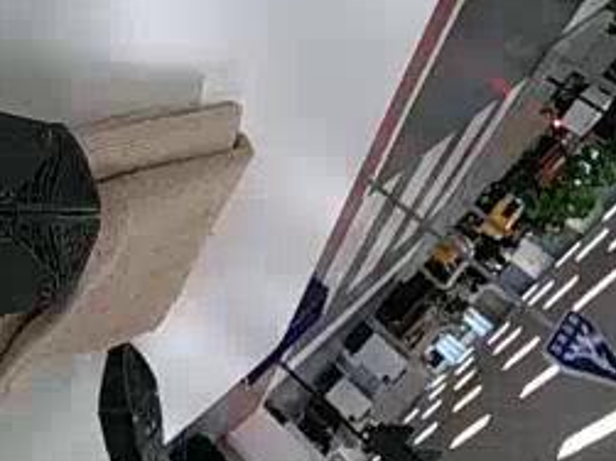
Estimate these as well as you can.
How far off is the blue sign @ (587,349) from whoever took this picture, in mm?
Depth: 3140 millimeters.
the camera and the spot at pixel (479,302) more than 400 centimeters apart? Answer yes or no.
yes
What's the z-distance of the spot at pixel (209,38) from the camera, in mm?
I'd estimate 287 millimeters.
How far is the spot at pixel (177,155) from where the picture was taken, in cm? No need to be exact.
Looks like 31 centimeters.
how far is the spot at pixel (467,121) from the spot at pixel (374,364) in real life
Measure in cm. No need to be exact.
483 centimeters or so.
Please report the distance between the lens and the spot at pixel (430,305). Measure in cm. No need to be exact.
933 centimeters, roughly.
